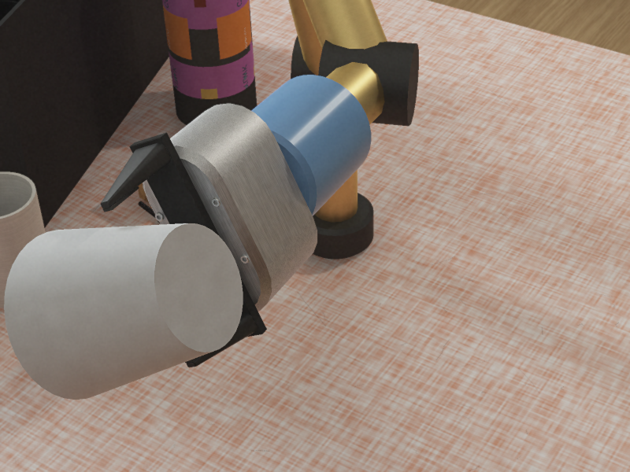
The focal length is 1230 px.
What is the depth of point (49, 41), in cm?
112.9
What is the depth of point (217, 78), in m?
1.26
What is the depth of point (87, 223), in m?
1.18
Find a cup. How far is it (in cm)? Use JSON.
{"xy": [119, 304], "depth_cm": 55.5}
